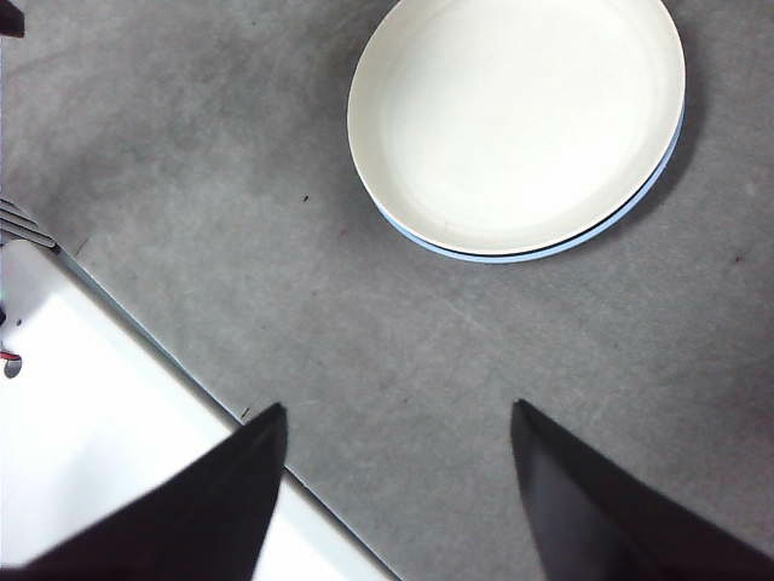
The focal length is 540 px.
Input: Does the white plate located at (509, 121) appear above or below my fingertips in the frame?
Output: Above
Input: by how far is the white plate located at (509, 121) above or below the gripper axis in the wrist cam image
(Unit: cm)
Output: Up by 4.5 cm
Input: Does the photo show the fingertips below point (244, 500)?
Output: No
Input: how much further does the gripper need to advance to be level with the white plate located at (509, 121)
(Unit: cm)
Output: Approximately 26.8 cm
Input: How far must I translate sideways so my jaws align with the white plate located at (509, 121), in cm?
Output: Right by 7.4 cm
